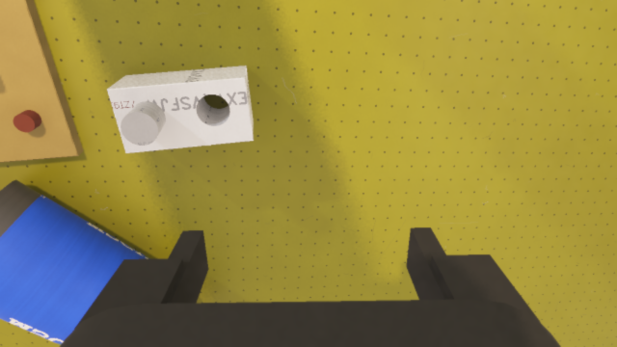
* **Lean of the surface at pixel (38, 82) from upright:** 90°
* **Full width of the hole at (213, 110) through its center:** 1.7 cm
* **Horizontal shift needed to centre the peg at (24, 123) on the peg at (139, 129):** 6.8 cm
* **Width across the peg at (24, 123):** 1.0 cm
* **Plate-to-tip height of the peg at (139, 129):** 1.8 cm
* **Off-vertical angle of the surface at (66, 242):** 18°
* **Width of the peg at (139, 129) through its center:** 1.7 cm
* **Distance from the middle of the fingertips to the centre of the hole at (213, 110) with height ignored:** 4.4 cm
